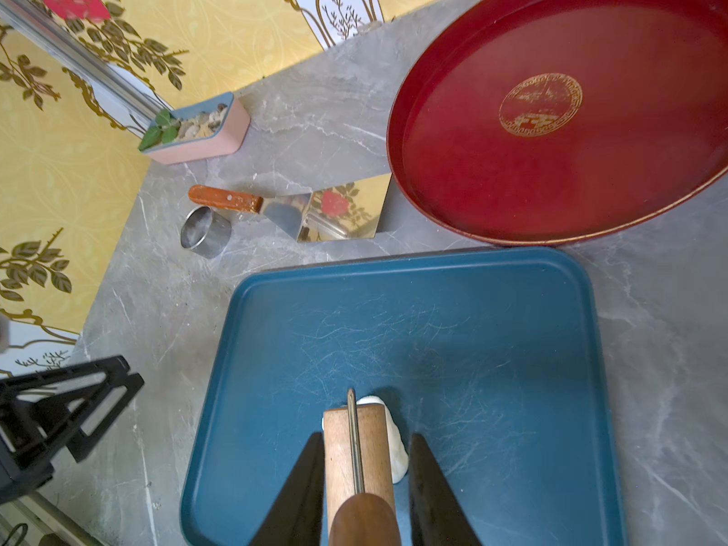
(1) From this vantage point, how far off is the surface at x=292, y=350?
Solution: Approx. 13.1 inches.
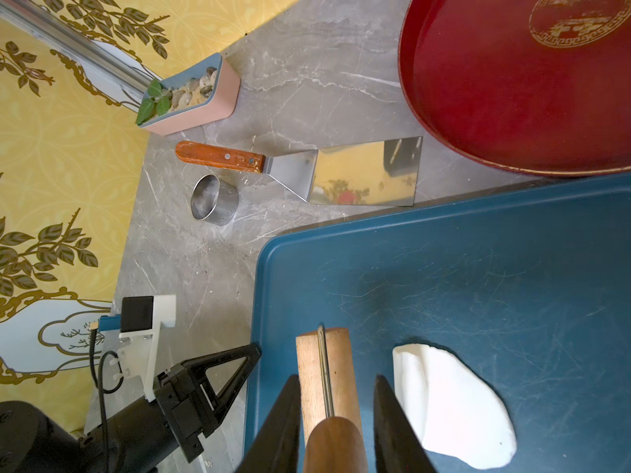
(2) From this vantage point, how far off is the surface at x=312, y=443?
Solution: Approx. 2.6 inches.
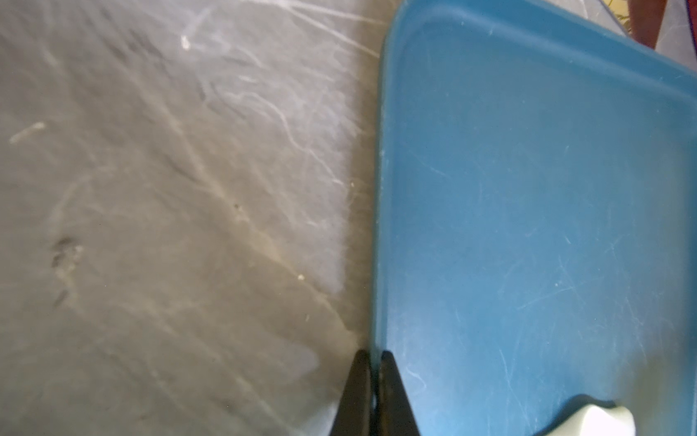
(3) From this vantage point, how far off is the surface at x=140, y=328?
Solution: Approx. 3.1 inches.
